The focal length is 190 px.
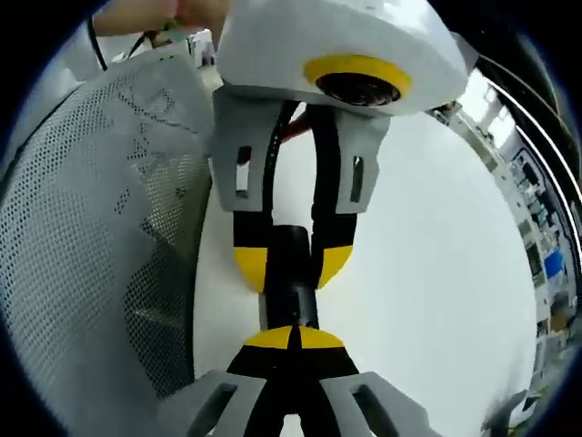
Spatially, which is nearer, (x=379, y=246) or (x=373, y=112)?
(x=373, y=112)

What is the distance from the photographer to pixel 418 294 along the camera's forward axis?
0.17 metres

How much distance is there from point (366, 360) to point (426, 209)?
22.9 cm

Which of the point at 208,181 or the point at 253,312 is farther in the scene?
the point at 208,181

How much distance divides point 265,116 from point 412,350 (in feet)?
0.76

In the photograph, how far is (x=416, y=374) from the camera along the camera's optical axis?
0.417 ft

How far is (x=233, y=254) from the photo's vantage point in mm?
159

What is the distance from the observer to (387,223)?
0.21 m

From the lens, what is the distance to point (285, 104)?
78 millimetres

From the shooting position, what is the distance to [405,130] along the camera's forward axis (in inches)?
14.69

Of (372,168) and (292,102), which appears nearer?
(292,102)

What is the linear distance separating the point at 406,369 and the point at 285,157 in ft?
0.91

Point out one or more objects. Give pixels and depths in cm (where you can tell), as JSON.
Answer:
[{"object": "remote", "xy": [291, 282], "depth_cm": 15.0}, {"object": "white mesh basket", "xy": [100, 228]}]

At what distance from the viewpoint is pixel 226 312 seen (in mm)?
136

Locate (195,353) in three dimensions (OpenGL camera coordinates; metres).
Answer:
(-0.075, -0.095, -0.114)

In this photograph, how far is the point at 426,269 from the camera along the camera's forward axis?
7.47 inches

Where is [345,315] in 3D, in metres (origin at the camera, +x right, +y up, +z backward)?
(0.046, -0.072, -0.151)

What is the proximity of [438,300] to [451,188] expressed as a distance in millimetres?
274
